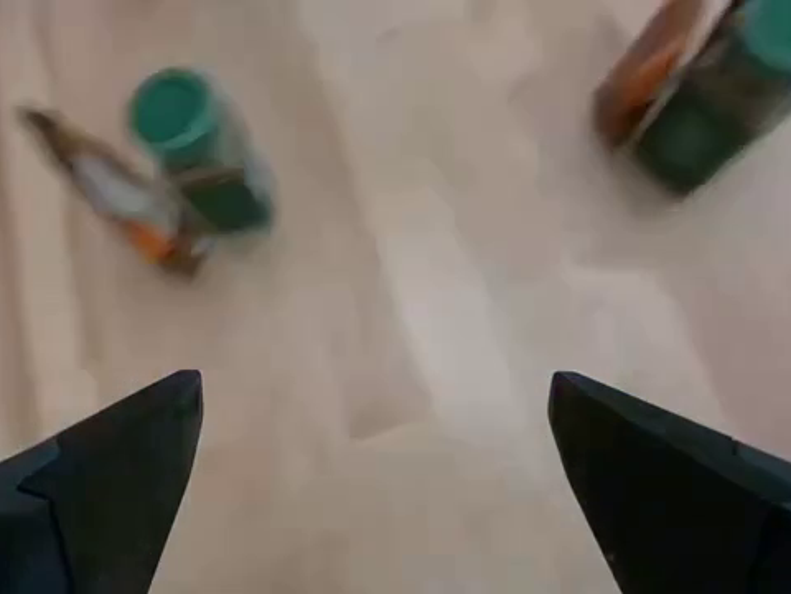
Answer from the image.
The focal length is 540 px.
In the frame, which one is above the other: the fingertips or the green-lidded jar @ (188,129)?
the green-lidded jar @ (188,129)
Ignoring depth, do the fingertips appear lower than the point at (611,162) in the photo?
yes
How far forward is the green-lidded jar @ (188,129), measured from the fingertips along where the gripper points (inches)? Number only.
6.1
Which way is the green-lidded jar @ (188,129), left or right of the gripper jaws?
left
